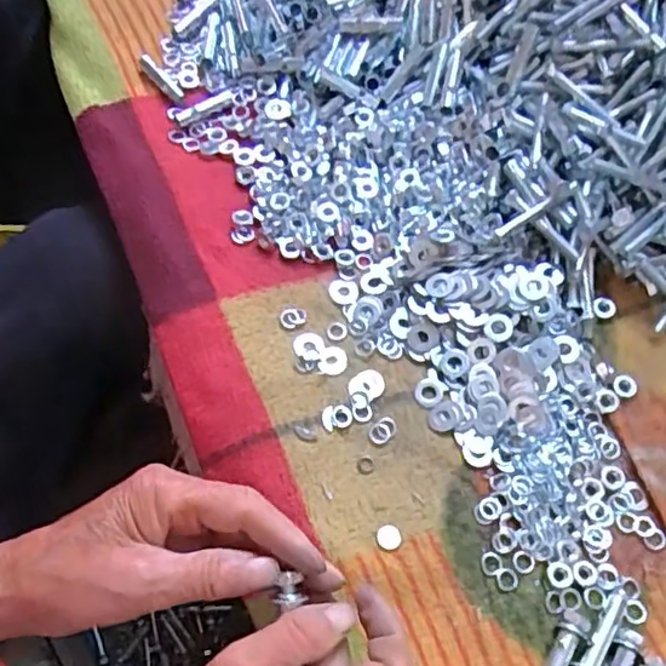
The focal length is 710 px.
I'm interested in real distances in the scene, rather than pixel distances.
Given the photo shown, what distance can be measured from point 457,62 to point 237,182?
16.9 centimetres

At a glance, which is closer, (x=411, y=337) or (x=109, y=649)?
(x=411, y=337)

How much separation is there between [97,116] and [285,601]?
0.364m

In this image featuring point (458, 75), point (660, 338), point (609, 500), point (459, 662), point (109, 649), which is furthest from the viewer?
point (109, 649)

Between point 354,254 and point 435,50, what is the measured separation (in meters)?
0.161

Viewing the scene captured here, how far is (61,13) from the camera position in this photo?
532 mm

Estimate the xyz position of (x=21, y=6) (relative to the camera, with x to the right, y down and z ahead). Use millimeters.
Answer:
(-241, -248, 566)

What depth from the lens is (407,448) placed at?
40.5 cm

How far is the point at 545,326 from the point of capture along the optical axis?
42.5 cm

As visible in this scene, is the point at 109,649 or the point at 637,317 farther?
the point at 109,649

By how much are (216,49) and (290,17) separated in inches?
2.27

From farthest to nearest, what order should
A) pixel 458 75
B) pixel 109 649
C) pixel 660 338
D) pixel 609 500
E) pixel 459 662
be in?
pixel 109 649
pixel 458 75
pixel 660 338
pixel 609 500
pixel 459 662

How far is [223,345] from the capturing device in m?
0.423

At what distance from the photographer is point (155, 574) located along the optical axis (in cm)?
27.3

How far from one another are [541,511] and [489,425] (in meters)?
0.055

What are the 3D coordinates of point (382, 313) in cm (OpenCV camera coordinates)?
(2.9, -1.0, 44.0)

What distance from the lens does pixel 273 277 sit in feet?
1.471

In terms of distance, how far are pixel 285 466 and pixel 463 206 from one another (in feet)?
0.644

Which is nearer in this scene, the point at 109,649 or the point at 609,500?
the point at 609,500

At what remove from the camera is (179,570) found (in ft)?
0.918

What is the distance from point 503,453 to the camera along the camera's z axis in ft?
1.315

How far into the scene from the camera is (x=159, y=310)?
0.440 m

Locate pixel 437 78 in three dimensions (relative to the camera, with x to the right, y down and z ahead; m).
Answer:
(0.069, -0.168, 0.498)
